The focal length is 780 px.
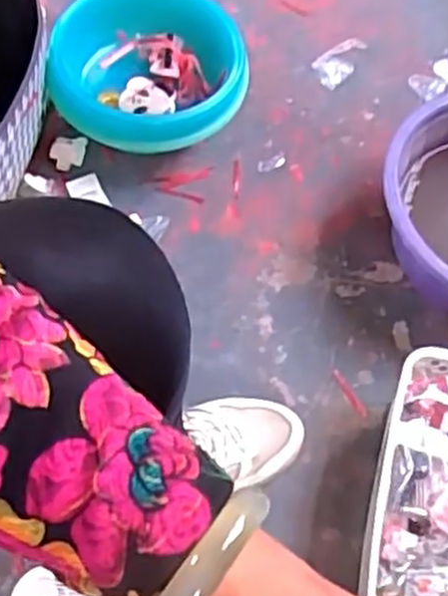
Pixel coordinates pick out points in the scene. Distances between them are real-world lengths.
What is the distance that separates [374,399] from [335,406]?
4.1 centimetres

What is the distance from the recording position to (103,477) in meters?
0.26

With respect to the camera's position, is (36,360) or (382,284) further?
(382,284)

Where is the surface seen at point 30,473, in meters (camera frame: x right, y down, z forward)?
(-0.066, 0.060, 0.262)

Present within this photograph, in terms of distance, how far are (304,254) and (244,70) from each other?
0.23m

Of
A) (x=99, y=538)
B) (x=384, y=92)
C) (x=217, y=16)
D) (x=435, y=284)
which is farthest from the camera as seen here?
(x=384, y=92)

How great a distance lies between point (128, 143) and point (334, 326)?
317mm

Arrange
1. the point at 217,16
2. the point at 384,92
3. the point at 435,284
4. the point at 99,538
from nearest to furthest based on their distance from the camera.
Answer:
1. the point at 99,538
2. the point at 435,284
3. the point at 217,16
4. the point at 384,92

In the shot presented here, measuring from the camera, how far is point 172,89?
0.98 metres

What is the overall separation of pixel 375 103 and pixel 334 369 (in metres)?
0.38

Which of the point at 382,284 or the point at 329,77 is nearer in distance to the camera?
the point at 382,284

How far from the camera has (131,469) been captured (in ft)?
0.87

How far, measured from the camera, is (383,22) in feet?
3.68

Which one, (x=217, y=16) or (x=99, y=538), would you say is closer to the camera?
(x=99, y=538)

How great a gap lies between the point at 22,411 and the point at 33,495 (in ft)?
0.10

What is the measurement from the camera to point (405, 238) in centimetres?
85.0

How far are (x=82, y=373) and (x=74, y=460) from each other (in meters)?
0.03

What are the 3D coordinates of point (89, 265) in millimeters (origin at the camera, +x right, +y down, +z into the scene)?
(-64, -15, 365)

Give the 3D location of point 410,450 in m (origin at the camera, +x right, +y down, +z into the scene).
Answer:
(0.165, 0.136, 0.714)

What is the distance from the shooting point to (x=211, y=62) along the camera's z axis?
95.7 centimetres

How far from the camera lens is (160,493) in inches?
10.30

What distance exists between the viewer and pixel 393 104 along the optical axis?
3.409 feet

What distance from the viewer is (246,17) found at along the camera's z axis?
1.10 metres
